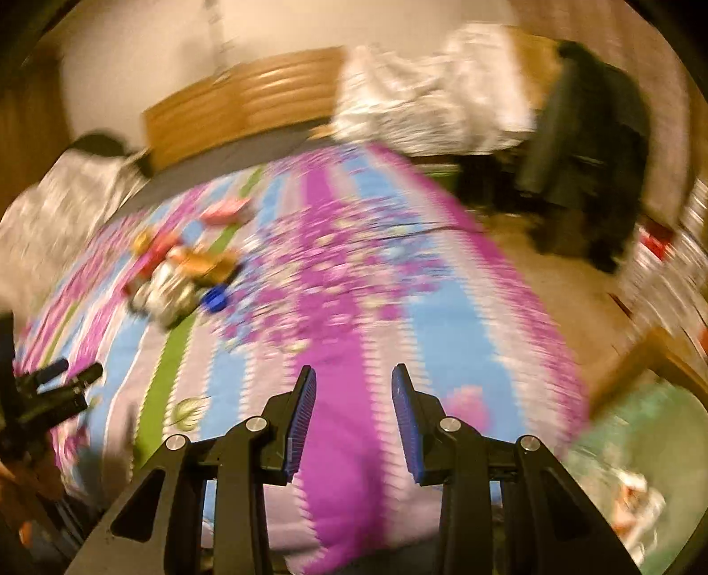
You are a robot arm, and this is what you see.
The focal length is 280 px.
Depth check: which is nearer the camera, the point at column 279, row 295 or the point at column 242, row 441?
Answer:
The point at column 242, row 441 is the nearer one.
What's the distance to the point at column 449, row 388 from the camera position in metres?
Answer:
It's roughly 0.196 m from the lens.
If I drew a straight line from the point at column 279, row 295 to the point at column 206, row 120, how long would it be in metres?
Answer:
I get 1.852 m.
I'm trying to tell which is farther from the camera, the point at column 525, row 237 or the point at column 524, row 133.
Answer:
It's the point at column 525, row 237.
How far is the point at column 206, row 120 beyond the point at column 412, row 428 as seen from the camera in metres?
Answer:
Roughly 1.351 m farther from the camera.
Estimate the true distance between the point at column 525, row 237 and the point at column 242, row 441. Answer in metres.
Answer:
Estimated: 1.514 m.
